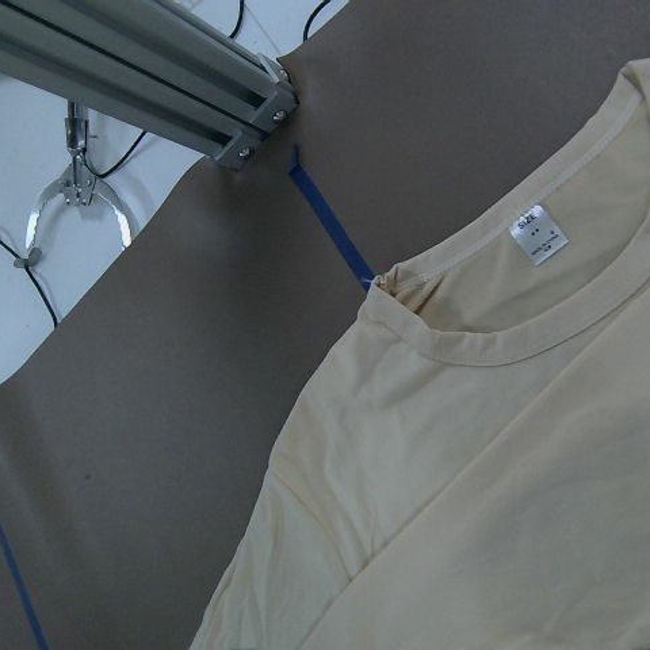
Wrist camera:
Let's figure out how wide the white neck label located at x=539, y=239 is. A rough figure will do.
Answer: 0.02 m
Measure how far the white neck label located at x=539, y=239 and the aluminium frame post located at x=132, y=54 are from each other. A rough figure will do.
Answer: 0.22 m
